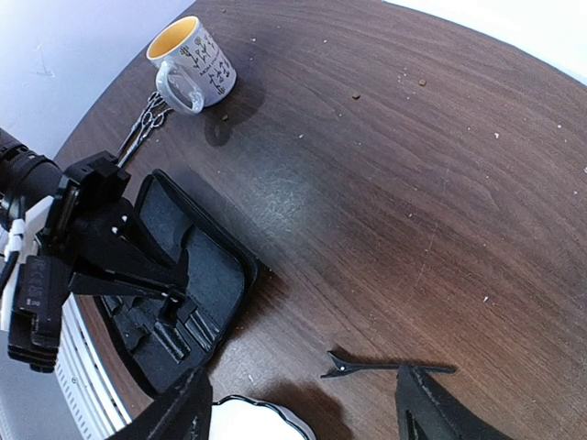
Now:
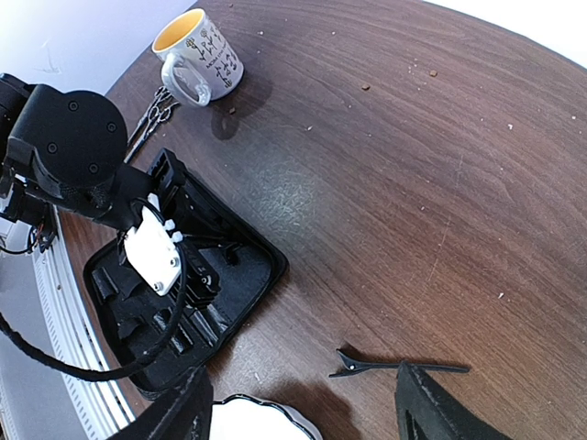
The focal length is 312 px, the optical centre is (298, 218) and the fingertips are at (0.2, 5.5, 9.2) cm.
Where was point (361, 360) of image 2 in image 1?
[351, 361]
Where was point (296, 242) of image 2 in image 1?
[288, 248]
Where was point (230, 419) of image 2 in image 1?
[226, 419]
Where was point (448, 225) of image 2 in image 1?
[435, 232]
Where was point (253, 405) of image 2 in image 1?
[248, 405]
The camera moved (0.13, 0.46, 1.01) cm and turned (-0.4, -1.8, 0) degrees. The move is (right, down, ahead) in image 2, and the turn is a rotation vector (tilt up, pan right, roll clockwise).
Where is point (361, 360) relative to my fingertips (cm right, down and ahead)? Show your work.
In image 1: (351, 361)
Lens distortion: too large to triangulate
Estimated depth ≈ 24.4 cm
Right of the camera ≈ 5.4 cm
Down from the camera ≈ 12.2 cm
From the fingertips = (right, down, depth) − fingertips = (5.4, 12.2, 24.4) − (0.2, 5.5, 9.2) = (5.2, 6.7, 15.2) cm
Is that point where the fingertips would close? no
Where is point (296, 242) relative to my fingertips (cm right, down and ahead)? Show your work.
In image 1: (288, 248)
Lens distortion: small
Without the rotation = (288, 248) rotated by (0.4, 1.8, 0) degrees = (298, 246)
Disparity in y = 246 − 242 = 4 px, too small to triangulate
Estimated depth ≈ 30.6 cm
Right of the camera = (x − centre x) × depth / focal length = (296 − 298) × 30.6 / 312 = -0.2 cm
Down from the camera = (y − centre y) × depth / focal length = (242 − 218) × 30.6 / 312 = 2.4 cm
From the fingertips = (right, down, depth) − fingertips = (-0.2, 2.4, 30.6) − (0.2, 5.5, 9.2) = (-0.4, -3.1, 21.4) cm
Is that point where the fingertips would close? no
